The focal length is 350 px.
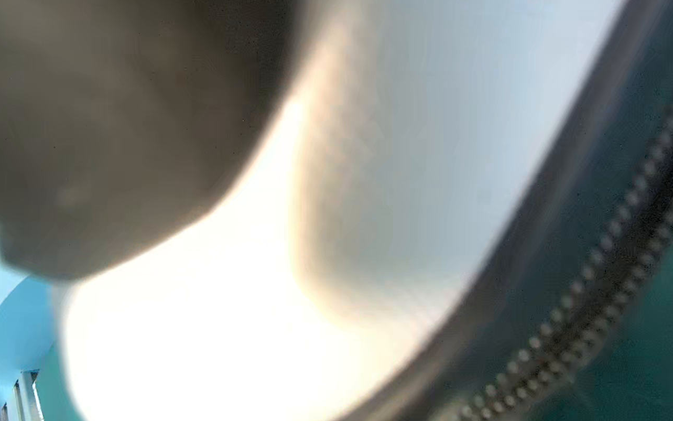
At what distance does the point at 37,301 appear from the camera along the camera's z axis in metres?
0.515

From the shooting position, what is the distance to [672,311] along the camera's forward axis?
114 mm

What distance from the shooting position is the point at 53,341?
49.3 centimetres

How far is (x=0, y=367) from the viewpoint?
19.58 inches

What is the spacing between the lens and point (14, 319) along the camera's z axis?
0.507 meters

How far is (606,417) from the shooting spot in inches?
4.54

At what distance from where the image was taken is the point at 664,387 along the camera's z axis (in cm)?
10.9

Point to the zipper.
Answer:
(619, 257)

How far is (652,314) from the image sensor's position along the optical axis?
0.117 meters

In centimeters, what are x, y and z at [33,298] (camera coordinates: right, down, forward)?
(-41.7, 11.6, 51.6)

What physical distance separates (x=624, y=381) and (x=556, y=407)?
0.080 feet

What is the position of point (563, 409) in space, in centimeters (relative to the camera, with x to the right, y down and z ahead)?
(8.4, 6.9, 12.3)
